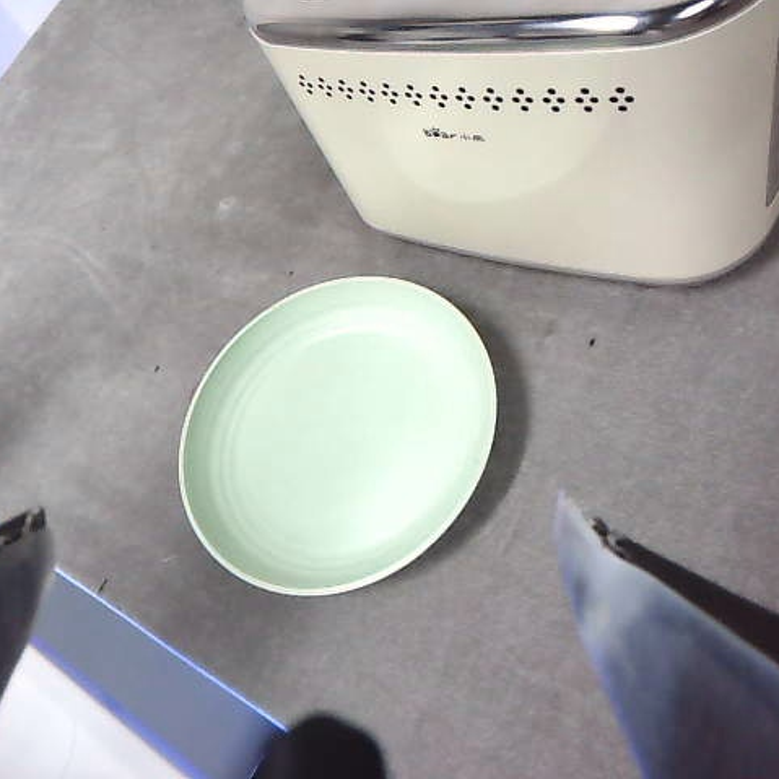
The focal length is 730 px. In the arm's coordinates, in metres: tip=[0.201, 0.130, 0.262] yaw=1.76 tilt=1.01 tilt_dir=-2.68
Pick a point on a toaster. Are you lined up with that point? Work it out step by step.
Toaster: at (617, 137)
Spot straight below the gripper: (526, 738)
Gap right in the picture ≈ 0.089 m
Gap up in the picture ≈ 0.203 m
Picture right, in the arm's axes = (cos(yaw), sin(yaw)) = (cos(1.76), sin(1.76)) = (-0.188, 0.982)
Picture up, in the arm's axes = (-sin(yaw), cos(yaw)) = (-0.982, -0.188)
Move = gap right × picture right + gap up × picture up = 0.089 × (-0.188, 0.982) + 0.203 × (-0.982, -0.188) = (-0.216, 0.049) m
New position = tip + move = (0.201, 0.130) + (-0.216, 0.049) = (-0.015, 0.179) m
Length of the move = √((-0.216)² + 0.049²) = 0.221 m
Lined up (within 0.02 m)? 0.221 ≥ 0.02, so no
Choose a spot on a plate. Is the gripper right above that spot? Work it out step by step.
Plate: at (339, 428)
Spot straight below the gripper: (526, 738)
Gap right in the picture ≈ -0.081 m
Gap up in the picture ≈ 0.170 m
Picture right, in the arm's axes = (cos(yaw), sin(yaw)) = (cos(1.76), sin(1.76)) = (-0.188, 0.982)
Picture up, in the arm's axes = (-sin(yaw), cos(yaw)) = (-0.982, -0.188)
Move = gap right × picture right + gap up × picture up = -0.081 × (-0.188, 0.982) + 0.170 × (-0.982, -0.188) = (-0.152, -0.112) m
New position = tip + move = (0.201, 0.130) + (-0.152, -0.112) = (0.049, 0.018) m
Length of the move = √((-0.152)² + (-0.112)²) = 0.189 m
Lined up (within 0.02 m)? 0.189 ≥ 0.02, so no
